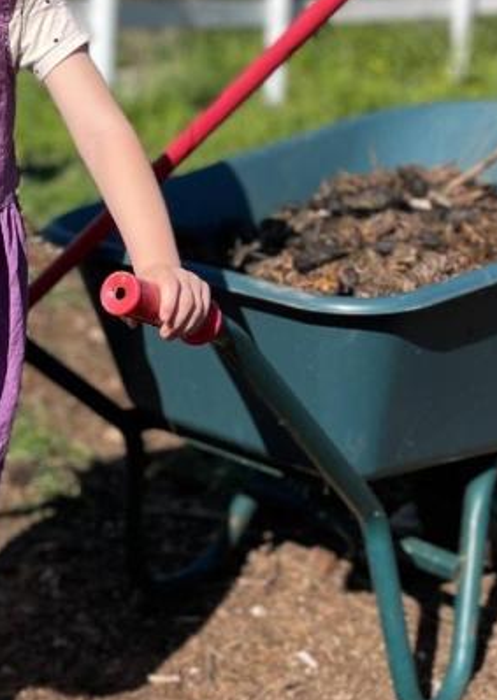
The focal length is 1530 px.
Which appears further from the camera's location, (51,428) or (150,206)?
(51,428)

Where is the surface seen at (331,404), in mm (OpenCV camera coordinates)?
(131, 86, 2479)

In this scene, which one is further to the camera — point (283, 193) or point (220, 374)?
point (283, 193)

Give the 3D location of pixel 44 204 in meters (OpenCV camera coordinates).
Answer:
(-0.74, -0.53, 5.52)

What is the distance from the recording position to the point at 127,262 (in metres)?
2.57

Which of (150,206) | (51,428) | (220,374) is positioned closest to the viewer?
(150,206)

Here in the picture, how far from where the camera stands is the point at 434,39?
9.93 m

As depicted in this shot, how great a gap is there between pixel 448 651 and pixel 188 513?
2.63ft

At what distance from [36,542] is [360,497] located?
1.12m

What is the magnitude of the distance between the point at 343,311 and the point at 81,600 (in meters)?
1.20

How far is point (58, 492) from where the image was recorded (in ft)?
12.0

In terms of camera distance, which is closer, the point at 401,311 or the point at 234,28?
the point at 401,311

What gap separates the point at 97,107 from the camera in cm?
219

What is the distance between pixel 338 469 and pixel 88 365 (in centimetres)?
212

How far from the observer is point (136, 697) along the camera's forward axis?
2.88 meters

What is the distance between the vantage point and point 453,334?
2484mm

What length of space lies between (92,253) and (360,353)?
0.52 metres

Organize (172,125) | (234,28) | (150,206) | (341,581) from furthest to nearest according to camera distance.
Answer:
(234,28), (172,125), (341,581), (150,206)

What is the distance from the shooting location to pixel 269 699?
9.40ft

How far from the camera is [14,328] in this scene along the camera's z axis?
2231 mm

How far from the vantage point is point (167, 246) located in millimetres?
2133

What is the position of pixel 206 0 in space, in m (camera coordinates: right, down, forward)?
(-0.22, -1.87, 8.12)

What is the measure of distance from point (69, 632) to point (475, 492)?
0.86 m
